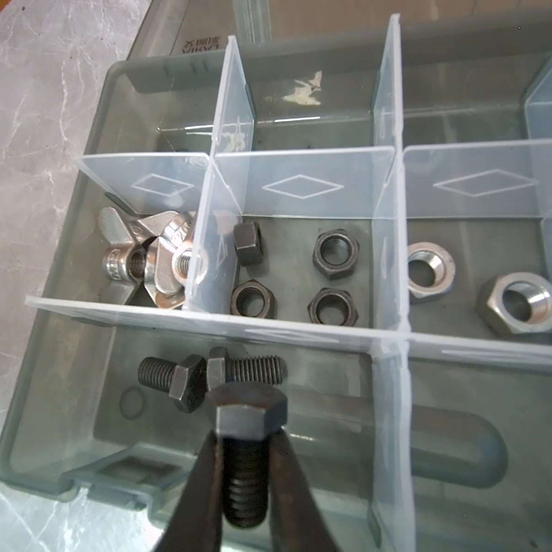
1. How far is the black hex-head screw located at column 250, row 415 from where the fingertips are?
Around 2.0 centimetres
